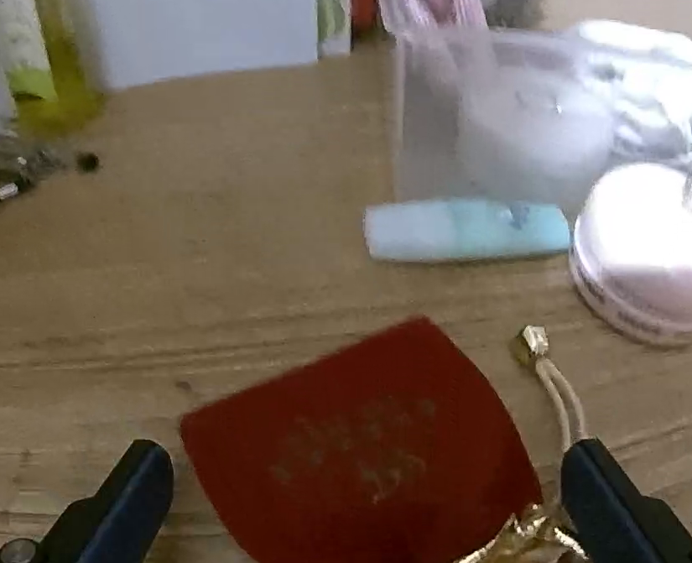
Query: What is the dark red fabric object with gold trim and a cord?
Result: A drawstring pouch
Query: Depth-wise, pixel (177,36) or the wooden worktop seen at (201,264): which comes first?
Result: wooden worktop seen at (201,264)
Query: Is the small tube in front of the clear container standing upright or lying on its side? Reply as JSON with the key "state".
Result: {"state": "lying on its side"}
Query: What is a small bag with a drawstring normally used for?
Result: It is used for holding and carrying small items such as jewellery.
Query: Taking 6cm as the threshold, is pixel (536,346) beyond it from the camera? Write 1 for yes and 0 for no.
Result: 1
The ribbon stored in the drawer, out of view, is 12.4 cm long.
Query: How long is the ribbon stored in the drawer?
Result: The ribbon in the drawer is 12.4 cm long.
Query: farther from camera: pixel (422,185) than the red drawstring pouch seen at (368,466)? Write 1 for yes and 0 for no.
Result: 1
